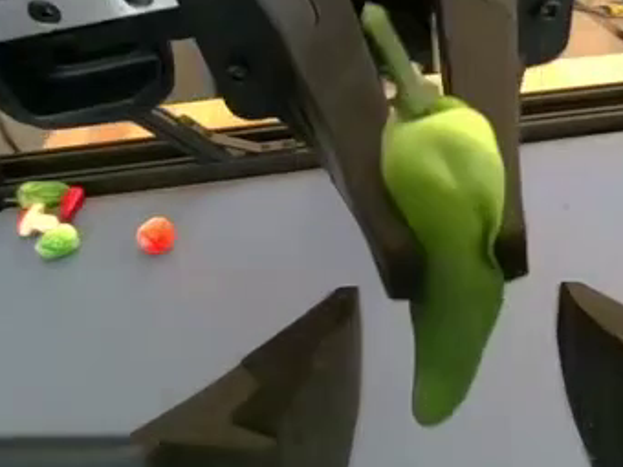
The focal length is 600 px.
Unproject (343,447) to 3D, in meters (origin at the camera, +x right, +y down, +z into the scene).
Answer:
(0.005, 0.033, 0.093)

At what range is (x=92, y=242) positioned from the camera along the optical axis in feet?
1.73

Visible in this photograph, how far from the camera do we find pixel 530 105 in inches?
23.74

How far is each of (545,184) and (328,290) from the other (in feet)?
0.73

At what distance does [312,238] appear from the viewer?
49.0cm

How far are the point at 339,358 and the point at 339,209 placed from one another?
1.421ft

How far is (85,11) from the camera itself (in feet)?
0.43

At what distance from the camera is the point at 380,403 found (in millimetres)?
357

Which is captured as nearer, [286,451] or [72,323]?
[286,451]

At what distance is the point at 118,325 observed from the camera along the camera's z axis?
0.44 m

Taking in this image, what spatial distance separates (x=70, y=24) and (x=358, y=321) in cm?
8.8

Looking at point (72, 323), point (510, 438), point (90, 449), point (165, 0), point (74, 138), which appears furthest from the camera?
point (74, 138)

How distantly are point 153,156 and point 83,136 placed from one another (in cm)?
12.6

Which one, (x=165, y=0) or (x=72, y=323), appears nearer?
(x=165, y=0)

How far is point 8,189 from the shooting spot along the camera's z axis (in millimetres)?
594

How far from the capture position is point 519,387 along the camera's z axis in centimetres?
34.9

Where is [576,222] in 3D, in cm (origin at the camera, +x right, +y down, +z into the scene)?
(21.5, -0.9, 46.1)

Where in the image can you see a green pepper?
(446,237)
